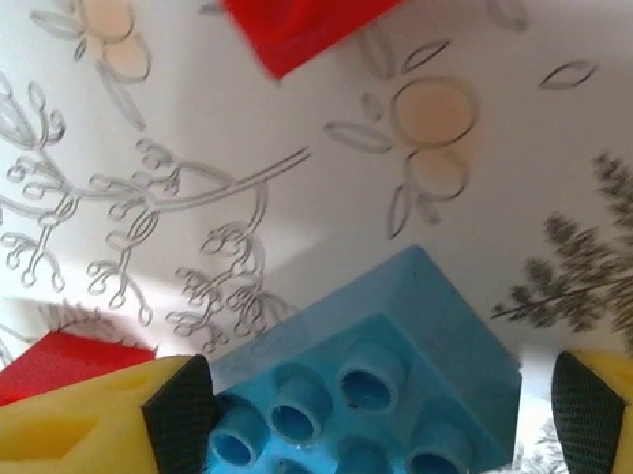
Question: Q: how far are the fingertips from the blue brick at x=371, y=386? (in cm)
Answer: Approx. 1.1 centimetres.

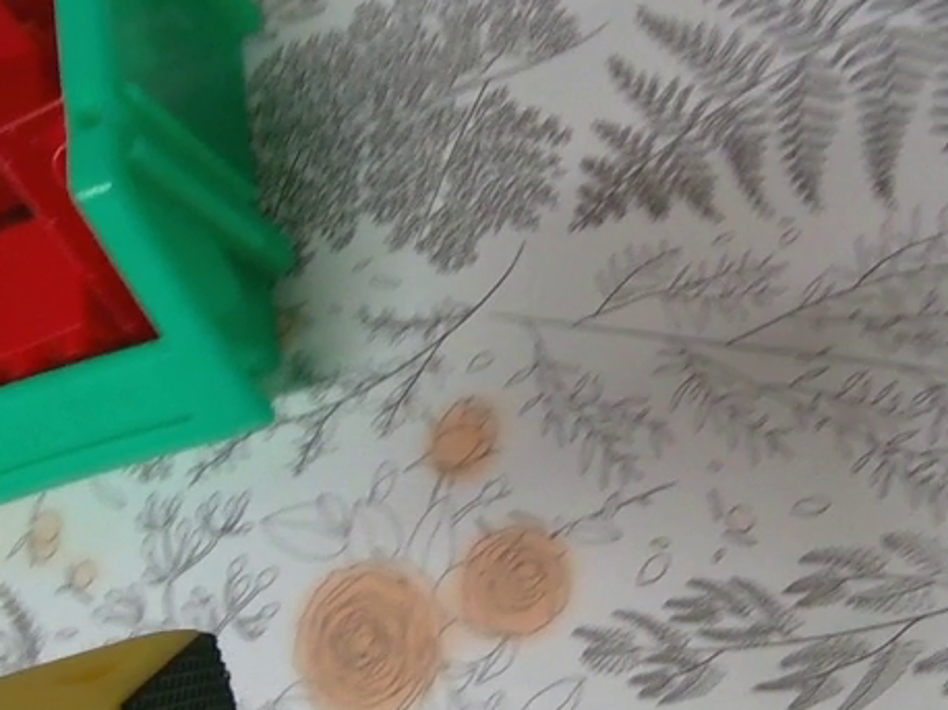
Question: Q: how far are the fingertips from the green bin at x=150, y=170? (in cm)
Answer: Approx. 14.3 centimetres.

